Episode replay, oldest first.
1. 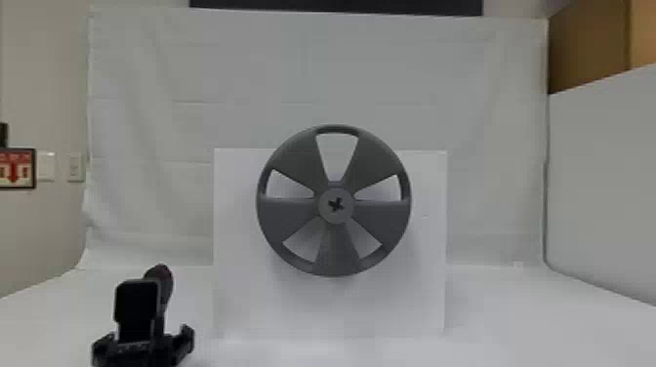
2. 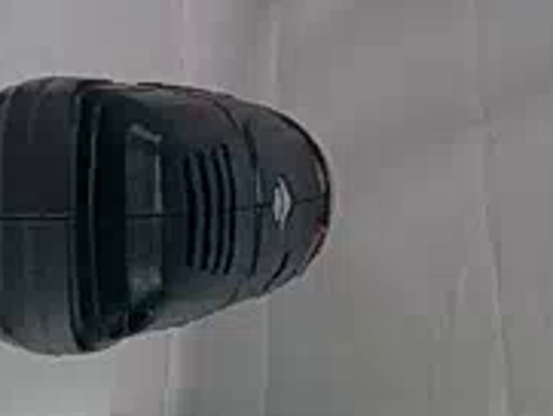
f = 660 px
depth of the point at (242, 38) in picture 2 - 95.3 cm.
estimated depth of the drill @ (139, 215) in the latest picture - 9.2 cm.
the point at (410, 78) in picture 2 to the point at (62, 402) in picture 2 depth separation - 46.5 cm.
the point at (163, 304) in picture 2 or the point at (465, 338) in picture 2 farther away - The point at (465, 338) in picture 2.
